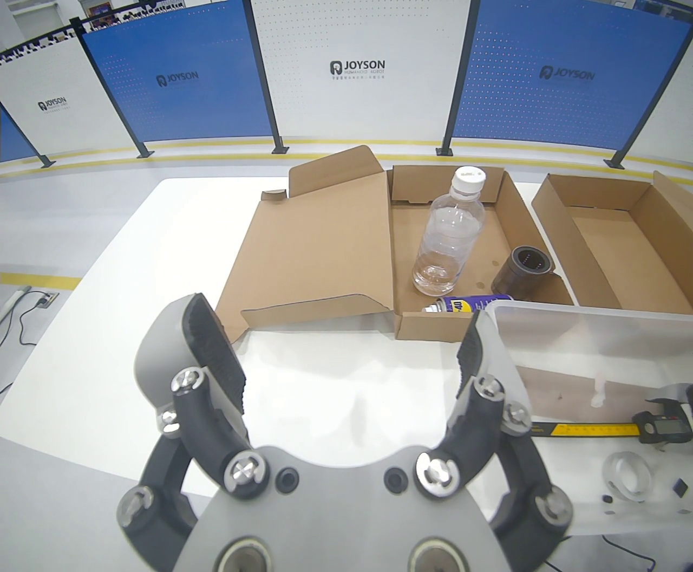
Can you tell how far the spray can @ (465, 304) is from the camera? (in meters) 0.33
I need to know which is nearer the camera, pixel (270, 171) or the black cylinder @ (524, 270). black cylinder @ (524, 270)
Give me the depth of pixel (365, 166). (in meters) 0.48
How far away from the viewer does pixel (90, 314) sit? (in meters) 0.42
